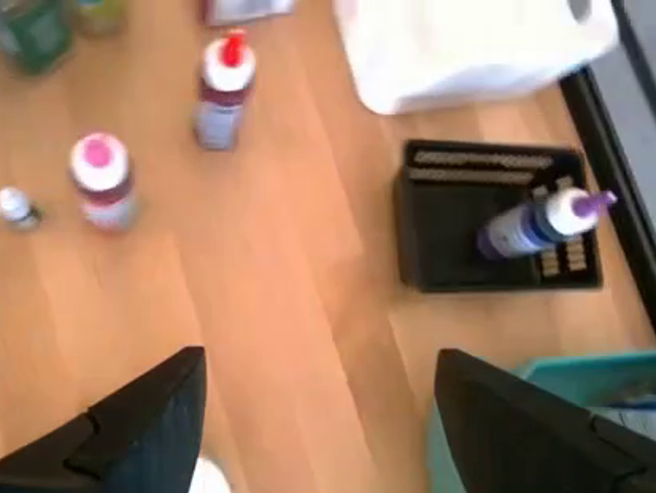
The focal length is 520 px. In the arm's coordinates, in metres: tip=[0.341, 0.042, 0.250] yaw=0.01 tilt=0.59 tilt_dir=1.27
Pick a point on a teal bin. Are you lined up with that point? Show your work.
Teal bin: pixel (575, 379)
Where the gripper would land: (220, 381)
Gap right in the picture ≈ 0.281 m
Gap up in the picture ≈ 0.002 m
Picture right, in the arm's axes = (cos(yaw), sin(yaw)) = (cos(0.01), sin(0.01)) = (1.000, 0.010)
Picture up, in the arm's axes = (-sin(yaw), cos(yaw)) = (-0.010, 1.000)
Move = gap right × picture right + gap up × picture up = 0.281 × (1.000, 0.010) + 0.002 × (-0.010, 1.000) = (0.281, 0.005) m
New position = tip + move = (0.341, 0.042) + (0.281, 0.005) = (0.622, 0.047) m
Distance to move = √(0.281² + 0.005²) = 0.281 m
Lined up (within 0.02 m)? 0.281 ≥ 0.02, so no
